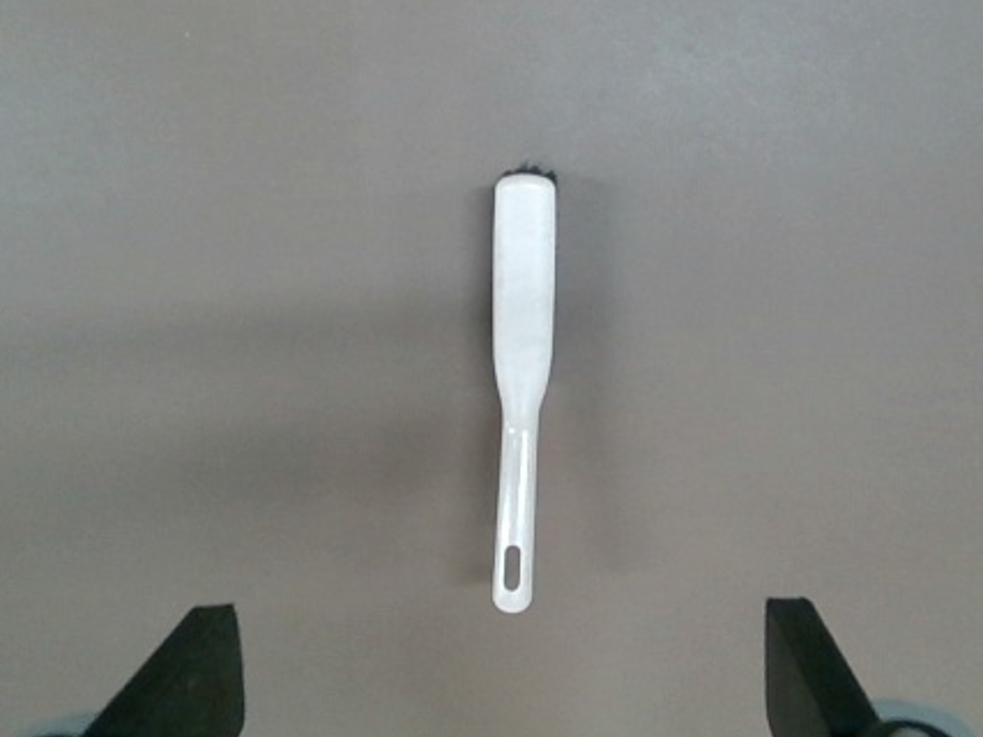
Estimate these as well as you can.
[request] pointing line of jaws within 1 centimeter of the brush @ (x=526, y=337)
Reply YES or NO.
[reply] NO.
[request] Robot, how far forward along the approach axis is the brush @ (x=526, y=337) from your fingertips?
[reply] 42.4 centimeters.
